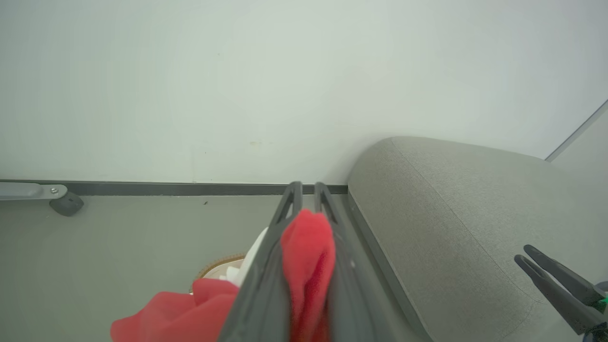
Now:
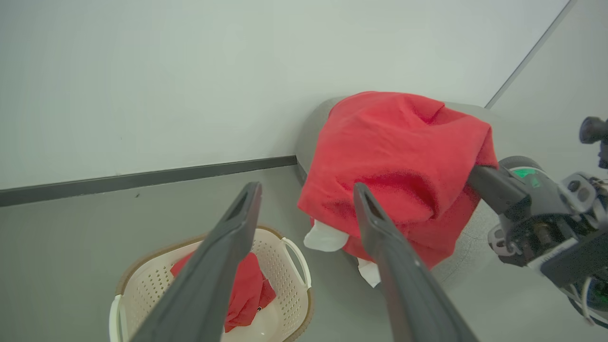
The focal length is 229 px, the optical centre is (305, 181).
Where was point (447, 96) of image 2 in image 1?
[507, 146]
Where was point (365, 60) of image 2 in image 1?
[429, 105]
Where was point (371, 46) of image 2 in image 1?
[436, 93]
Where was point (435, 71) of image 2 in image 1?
[498, 121]
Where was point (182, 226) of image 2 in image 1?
[239, 237]
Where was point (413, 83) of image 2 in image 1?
[474, 130]
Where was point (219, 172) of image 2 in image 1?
[275, 192]
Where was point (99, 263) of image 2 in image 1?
[167, 258]
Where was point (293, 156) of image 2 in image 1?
[345, 186]
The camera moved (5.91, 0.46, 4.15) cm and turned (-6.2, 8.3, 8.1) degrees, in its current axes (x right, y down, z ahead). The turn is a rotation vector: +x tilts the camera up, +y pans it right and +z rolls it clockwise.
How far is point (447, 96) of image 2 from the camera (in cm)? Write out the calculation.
Same point in image 1: (507, 146)
Lens distortion: too large to triangulate
Depth by eye ≈ 107.7 cm
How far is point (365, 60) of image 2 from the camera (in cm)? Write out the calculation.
Same point in image 1: (429, 105)
Lens distortion: small
Without the rotation = (429, 105) rotated by (6.2, -8.3, -8.1) degrees = (380, 68)
Parallax in x = 380 − 365 = 15 px
Pixels from centre = 380 − 305 = 75 px
Depth = (focal length × move right − pixels from centre × move ahead) / parallax = (229 × 5.91 − 75 × 4.15) / 15 = (1353.39 − 311.25) / 15 = 1042.14 / 15 = 69.5 cm
